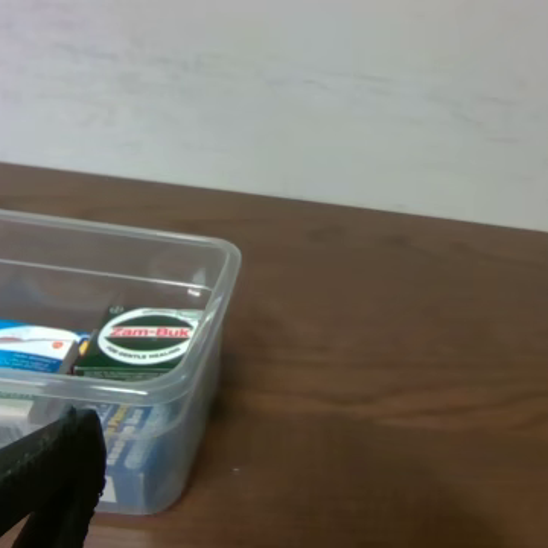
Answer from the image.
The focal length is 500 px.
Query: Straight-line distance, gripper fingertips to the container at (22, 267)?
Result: Approximately 282 mm
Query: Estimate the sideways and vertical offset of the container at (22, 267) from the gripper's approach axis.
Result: Left by 197 mm, down by 48 mm
